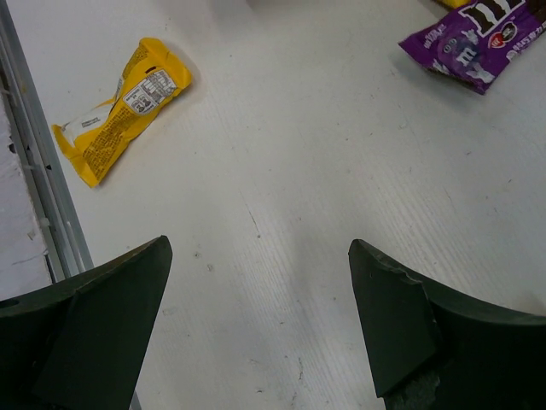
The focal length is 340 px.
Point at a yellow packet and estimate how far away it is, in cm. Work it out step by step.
Pixel: (94, 140)
Edge pixels: (69, 160), (174, 56)
Size in pixels = √((174 - 69)² + (160 - 56)²) = 148 px
True size ≈ 12.8 cm
Depth = focal length × true size / size in pixels = 340 × 12.8 / 148 = 29.4 cm
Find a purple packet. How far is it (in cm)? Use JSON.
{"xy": [469, 47], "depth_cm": 20.5}
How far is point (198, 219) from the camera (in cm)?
27.5
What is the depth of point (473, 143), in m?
0.22
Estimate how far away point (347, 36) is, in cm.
25.2
